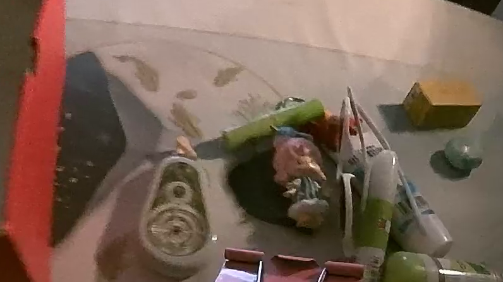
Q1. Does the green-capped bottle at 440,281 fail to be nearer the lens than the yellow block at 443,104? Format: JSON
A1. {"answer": "no"}

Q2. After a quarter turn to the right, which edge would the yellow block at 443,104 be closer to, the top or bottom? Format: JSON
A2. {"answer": "bottom"}

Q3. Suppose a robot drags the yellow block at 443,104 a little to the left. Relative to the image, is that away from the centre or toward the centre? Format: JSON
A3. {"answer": "toward the centre"}

